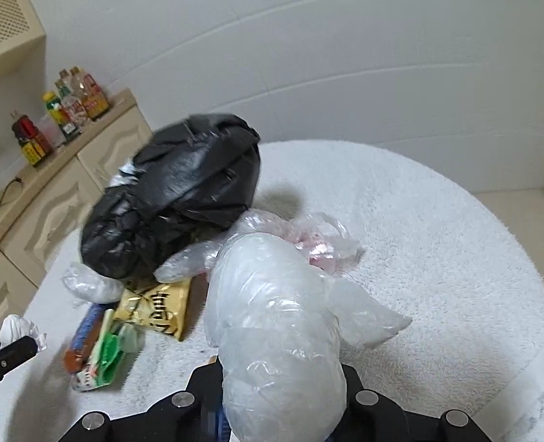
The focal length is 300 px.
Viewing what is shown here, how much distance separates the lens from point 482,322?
129 mm

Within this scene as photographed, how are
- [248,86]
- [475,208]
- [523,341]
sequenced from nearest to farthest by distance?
[523,341], [475,208], [248,86]

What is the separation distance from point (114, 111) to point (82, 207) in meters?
0.397

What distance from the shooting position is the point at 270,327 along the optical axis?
0.079 meters

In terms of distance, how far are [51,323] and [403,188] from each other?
368 millimetres

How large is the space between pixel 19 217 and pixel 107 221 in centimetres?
67.7

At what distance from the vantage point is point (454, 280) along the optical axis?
0.156 meters

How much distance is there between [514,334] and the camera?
0.376 ft

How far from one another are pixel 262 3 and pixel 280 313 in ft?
3.283

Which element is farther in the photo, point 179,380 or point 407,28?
point 407,28

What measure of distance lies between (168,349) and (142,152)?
0.140 metres

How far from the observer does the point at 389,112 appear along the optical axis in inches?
37.63

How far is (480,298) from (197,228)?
177 millimetres

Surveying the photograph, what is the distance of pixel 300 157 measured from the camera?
12.30 inches

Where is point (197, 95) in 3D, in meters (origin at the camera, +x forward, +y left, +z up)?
(1.023, 0.267, 0.468)

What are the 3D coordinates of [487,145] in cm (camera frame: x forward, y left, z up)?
(92.6, -82.5, 32.4)

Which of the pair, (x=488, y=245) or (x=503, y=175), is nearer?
(x=488, y=245)

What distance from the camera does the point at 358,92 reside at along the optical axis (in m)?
0.933

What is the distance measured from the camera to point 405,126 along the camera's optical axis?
0.977 m

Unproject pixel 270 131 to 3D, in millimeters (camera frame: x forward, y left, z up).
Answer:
(1088, 6, 334)

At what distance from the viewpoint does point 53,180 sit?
706 millimetres

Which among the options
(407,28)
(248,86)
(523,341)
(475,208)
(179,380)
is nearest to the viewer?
(523,341)
